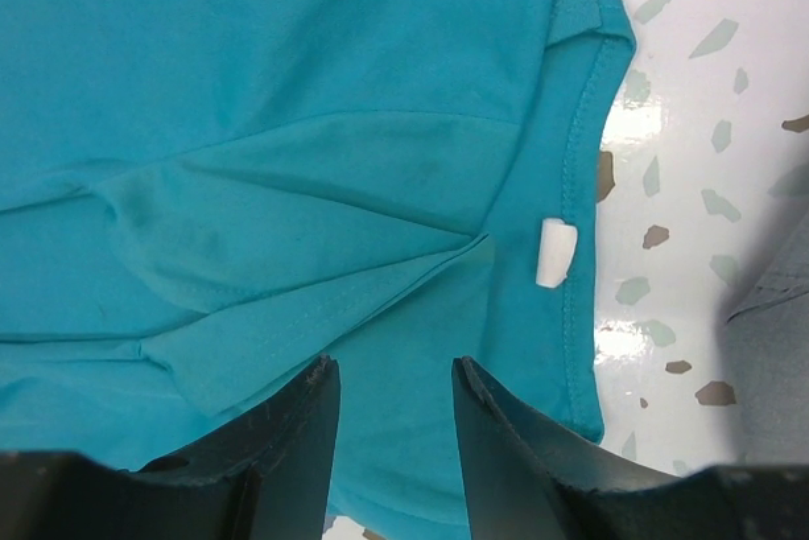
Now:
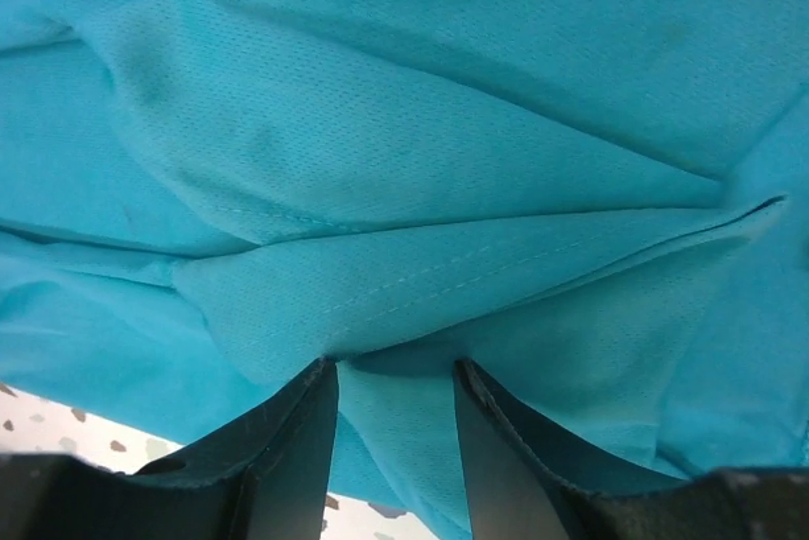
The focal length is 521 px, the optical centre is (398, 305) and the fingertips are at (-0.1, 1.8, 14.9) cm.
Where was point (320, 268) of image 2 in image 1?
[252, 319]
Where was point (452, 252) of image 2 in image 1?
[333, 294]
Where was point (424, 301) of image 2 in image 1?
[320, 326]
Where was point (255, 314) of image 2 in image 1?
[208, 360]
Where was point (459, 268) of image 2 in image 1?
[339, 302]
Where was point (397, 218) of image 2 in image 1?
[298, 281]
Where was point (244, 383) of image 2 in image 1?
[201, 420]
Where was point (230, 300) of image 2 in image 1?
[191, 353]
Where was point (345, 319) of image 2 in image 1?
[272, 348]
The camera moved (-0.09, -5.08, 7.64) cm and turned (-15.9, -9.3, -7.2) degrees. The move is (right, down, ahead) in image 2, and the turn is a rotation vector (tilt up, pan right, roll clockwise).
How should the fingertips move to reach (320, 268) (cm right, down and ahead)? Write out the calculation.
In image 1: (252, 319)
Lens distortion: small
Corrected for the turn = (252, 319) rotated by (15.9, 9.3, 7.2) degrees = (345, 160)
Parallax in y = 160 - 268 = -108 px
Pixels from centre = 160 - 305 = -145 px
Depth = (focal length * move down - pixels from centre * move ahead) / parallax = (521 * (-5.08) - (-145) * 7.64) / (-108) = (-2646.68 - (-1107.8)) / (-108) = -1538.88 / (-108) = 14.2 cm
Right of the camera = (x - centre x) * depth / focal length = (320 - 398) * 14.2 / 521 = -2.1 cm
Down from the camera = (y - centre y) * depth / focal length = (268 - 305) * 14.2 / 521 = -1.0 cm
Offset = (right, down, depth) - fingertips = (-2.1, -1.0, 14.2) - (-0.1, 1.8, 14.9) = (-2.0, -2.8, -0.7) cm
Between the fingers? no
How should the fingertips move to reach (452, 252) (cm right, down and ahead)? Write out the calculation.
In image 1: (333, 294)
Lens distortion: small
Corrected for the turn = (333, 294) rotated by (15.9, 9.3, 7.2) degrees = (429, 142)
Parallax in y = 142 - 252 = -110 px
Pixels from centre = 142 - 305 = -163 px
Depth = (focal length * move down - pixels from centre * move ahead) / parallax = (521 * (-5.08) - (-163) * 7.64) / (-110) = (-2646.68 - (-1245.32)) / (-110) = -1401.36 / (-110) = 12.7 cm
Right of the camera = (x - centre x) * depth / focal length = (452 - 398) * 12.7 / 521 = 1.3 cm
Down from the camera = (y - centre y) * depth / focal length = (252 - 305) * 12.7 / 521 = -1.3 cm
Offset = (right, down, depth) - fingertips = (1.3, -1.3, 12.7) - (-0.1, 1.8, 14.9) = (1.4, -3.1, -2.2) cm
Between the fingers? no
